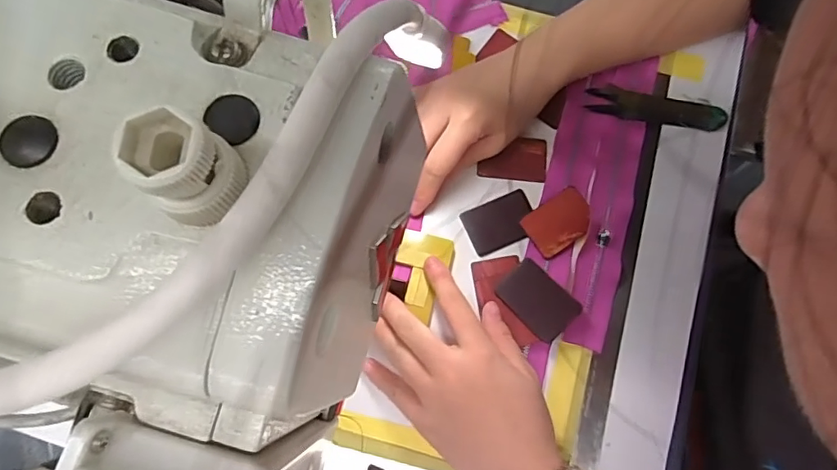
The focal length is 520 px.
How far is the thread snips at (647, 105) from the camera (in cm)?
40.3
